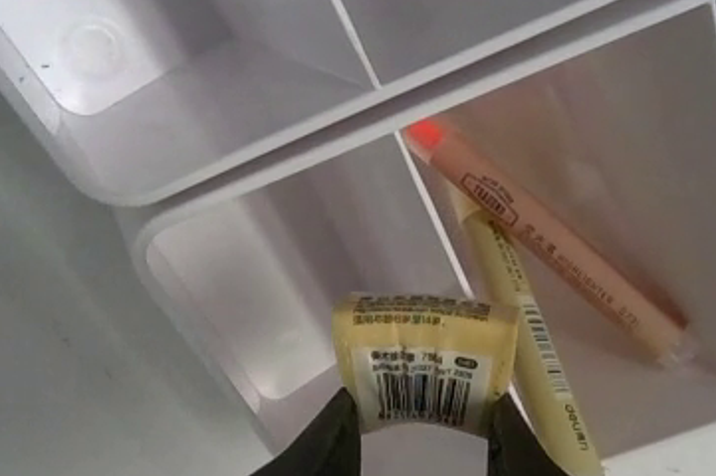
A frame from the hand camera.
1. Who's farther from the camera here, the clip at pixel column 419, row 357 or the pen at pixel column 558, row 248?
The pen is farther.
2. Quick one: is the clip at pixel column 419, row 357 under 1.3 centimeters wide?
no
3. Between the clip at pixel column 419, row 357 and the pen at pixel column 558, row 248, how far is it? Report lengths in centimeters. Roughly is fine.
roughly 6 centimeters
